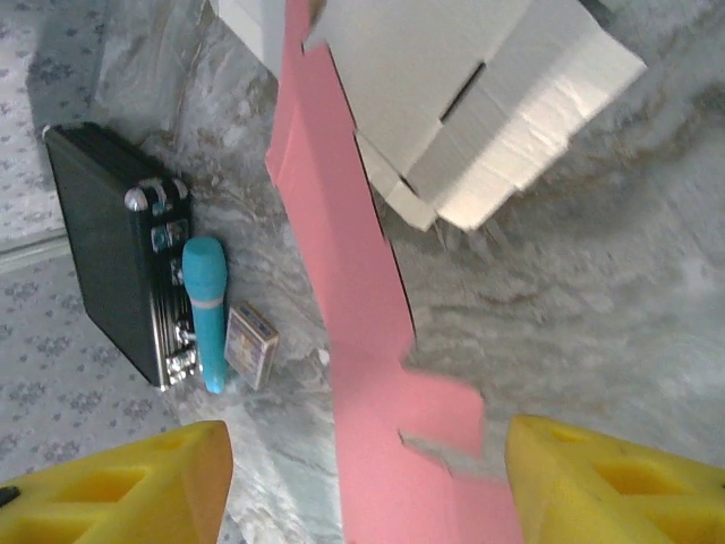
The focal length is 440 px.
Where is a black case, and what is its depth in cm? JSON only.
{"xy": [127, 210], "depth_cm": 43.3}
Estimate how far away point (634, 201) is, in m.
0.213
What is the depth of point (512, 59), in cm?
20.9
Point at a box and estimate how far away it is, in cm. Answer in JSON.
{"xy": [253, 339], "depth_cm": 46.4}
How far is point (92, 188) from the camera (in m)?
0.468
